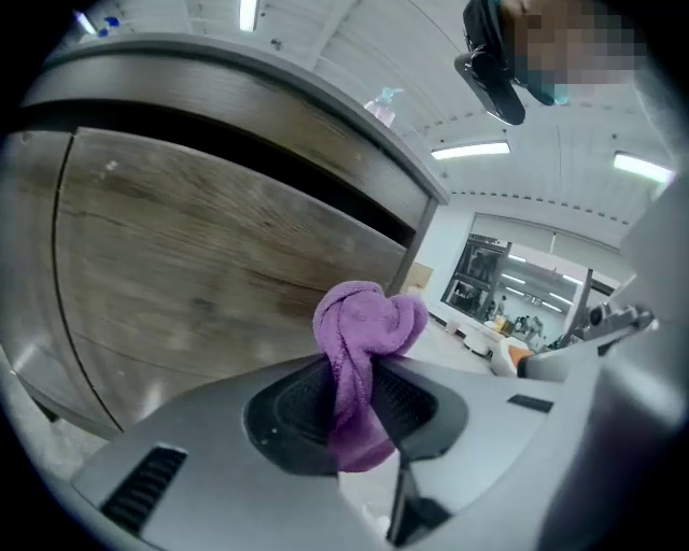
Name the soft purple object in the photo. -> It is a cloth, probably a small towel.
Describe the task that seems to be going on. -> The gripper seems to be wiping down a wooden cabinet.
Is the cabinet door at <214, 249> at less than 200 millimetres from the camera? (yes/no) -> yes
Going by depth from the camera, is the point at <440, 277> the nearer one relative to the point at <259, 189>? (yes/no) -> no
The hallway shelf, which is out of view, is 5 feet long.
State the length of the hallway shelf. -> The hallway shelf is 5 feet long.
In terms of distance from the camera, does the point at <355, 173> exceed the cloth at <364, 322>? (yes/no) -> yes
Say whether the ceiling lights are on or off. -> The ceiling lights are on.
